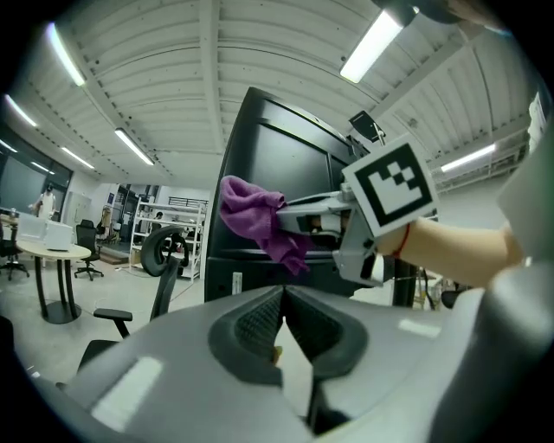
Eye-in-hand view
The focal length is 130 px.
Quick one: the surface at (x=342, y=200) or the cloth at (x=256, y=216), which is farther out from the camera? the cloth at (x=256, y=216)
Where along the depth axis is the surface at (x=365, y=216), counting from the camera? about 0.101 m
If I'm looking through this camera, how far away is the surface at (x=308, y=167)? about 0.343 m
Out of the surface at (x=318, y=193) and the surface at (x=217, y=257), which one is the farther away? the surface at (x=318, y=193)
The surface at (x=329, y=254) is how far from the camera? about 0.296 m
